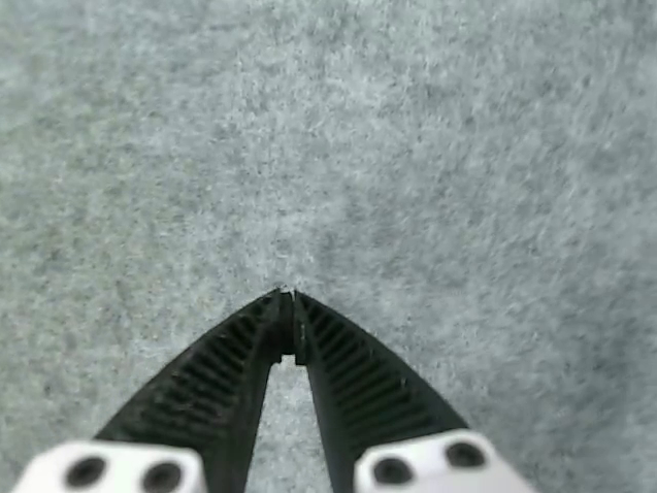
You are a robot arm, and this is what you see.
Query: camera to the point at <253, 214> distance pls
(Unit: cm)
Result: approx. 13.5 cm
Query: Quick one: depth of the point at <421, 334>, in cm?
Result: approx. 14.2 cm
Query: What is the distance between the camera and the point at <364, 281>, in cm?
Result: approx. 13.9 cm
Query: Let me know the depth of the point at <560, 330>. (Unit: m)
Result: approx. 0.142 m
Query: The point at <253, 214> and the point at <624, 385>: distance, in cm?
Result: approx. 12.4 cm
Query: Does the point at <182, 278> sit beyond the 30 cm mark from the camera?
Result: no
